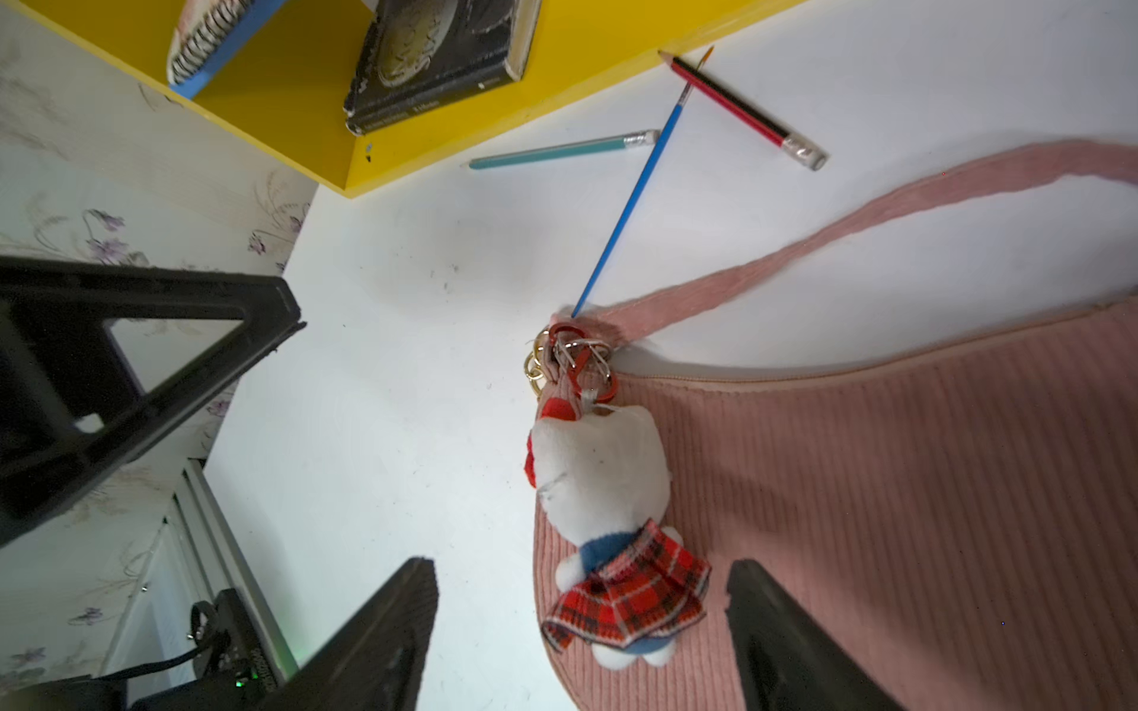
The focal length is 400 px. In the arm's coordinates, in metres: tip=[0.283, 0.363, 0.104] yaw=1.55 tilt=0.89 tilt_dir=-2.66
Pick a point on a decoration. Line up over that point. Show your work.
Decoration: pixel (599, 474)
Going straight down, the gripper lands at: (645, 552)
Gap right in the image ≈ -0.015 m
Gap up in the image ≈ 0.024 m
Image right, in the arm's axes = (cos(yaw), sin(yaw)) = (cos(1.55), sin(1.55)) = (0.021, 1.000)
Image up, in the arm's axes = (-sin(yaw), cos(yaw)) = (-1.000, 0.021)
Move = gap right * image right + gap up * image up = -0.015 * (0.021, 1.000) + 0.024 * (-1.000, 0.021) = (-0.024, -0.014) m
Target = tip + move = (0.283, 0.363) + (-0.024, -0.014) = (0.259, 0.349) m
Length of the move = sqrt((-0.024)^2 + (-0.014)^2) = 0.028 m
Lined up before the move (within 0.02 m)? 0.028 >= 0.02, so no
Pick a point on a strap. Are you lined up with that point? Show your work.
Strap: pixel (799, 247)
Going straight down, the gripper lands at: (645, 552)
Gap right in the image ≈ 0.058 m
Gap up in the image ≈ 0.114 m
Image right, in the arm's axes = (cos(yaw), sin(yaw)) = (cos(1.55), sin(1.55)) = (0.021, 1.000)
Image up, in the arm's axes = (-sin(yaw), cos(yaw)) = (-1.000, 0.021)
Move = gap right * image right + gap up * image up = 0.058 * (0.021, 1.000) + 0.114 * (-1.000, 0.021) = (-0.113, 0.060) m
Target = tip + move = (0.283, 0.363) + (-0.113, 0.060) = (0.170, 0.423) m
Length of the move = sqrt((-0.113)^2 + 0.060^2) = 0.128 m
Lined up (within 0.02 m)? 0.128 >= 0.02, so no
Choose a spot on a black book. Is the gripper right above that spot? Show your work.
Black book: pixel (436, 54)
Going straight down, the gripper lands at: (645, 552)
Gap right in the image ≈ -0.174 m
Gap up in the image ≈ 0.334 m
Image right, in the arm's axes = (cos(yaw), sin(yaw)) = (cos(1.55), sin(1.55)) = (0.021, 1.000)
Image up, in the arm's axes = (-sin(yaw), cos(yaw)) = (-1.000, 0.021)
Move = gap right * image right + gap up * image up = -0.174 * (0.021, 1.000) + 0.334 * (-1.000, 0.021) = (-0.338, -0.167) m
Target = tip + move = (0.283, 0.363) + (-0.338, -0.167) = (-0.055, 0.196) m
Length of the move = sqrt((-0.338)^2 + (-0.167)^2) = 0.377 m
Lined up (within 0.02 m)? 0.377 >= 0.02, so no
